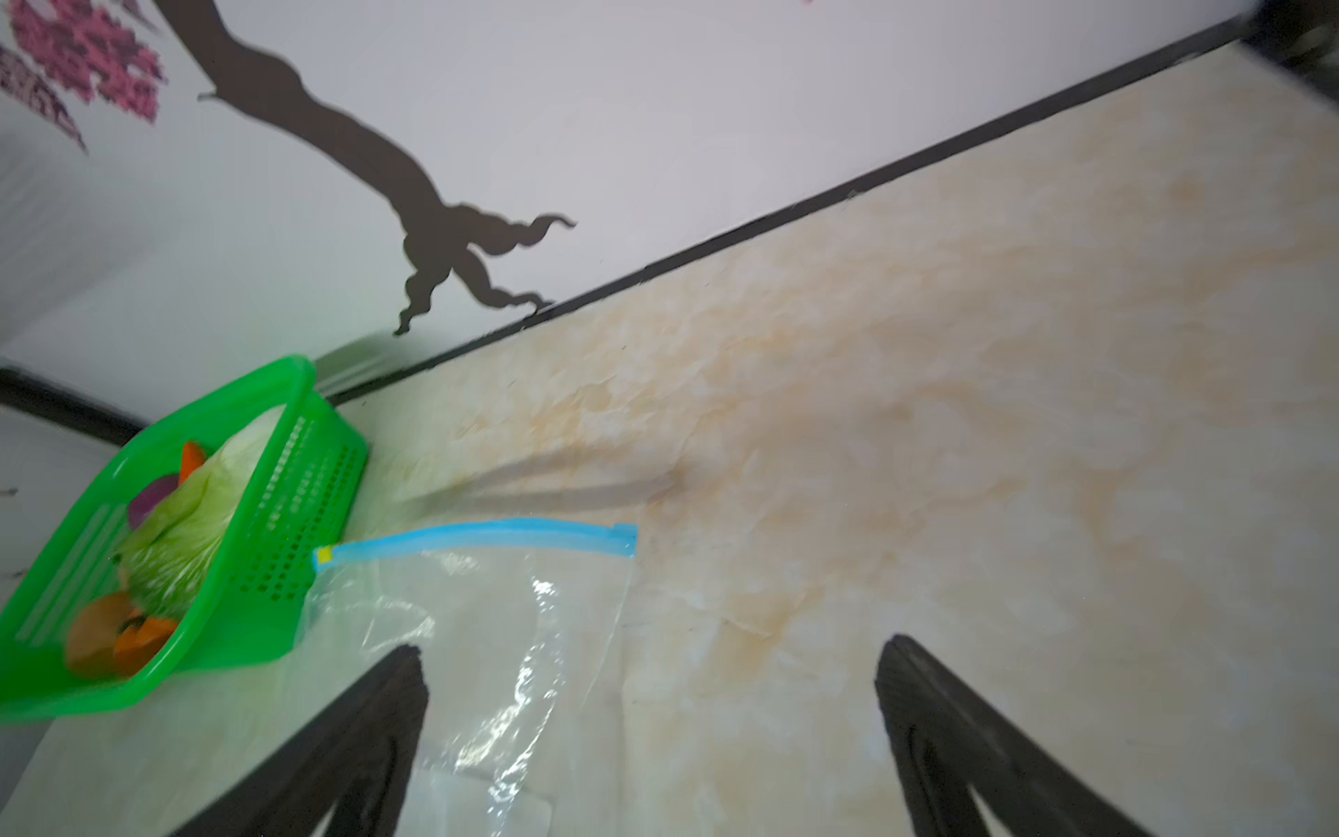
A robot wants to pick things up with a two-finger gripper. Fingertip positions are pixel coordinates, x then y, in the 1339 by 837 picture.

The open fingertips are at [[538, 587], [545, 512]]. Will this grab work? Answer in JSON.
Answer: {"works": true}

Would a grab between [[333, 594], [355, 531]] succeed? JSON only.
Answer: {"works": false, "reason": "off_balance"}

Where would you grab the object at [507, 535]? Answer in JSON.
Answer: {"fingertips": [[494, 587], [520, 508]]}

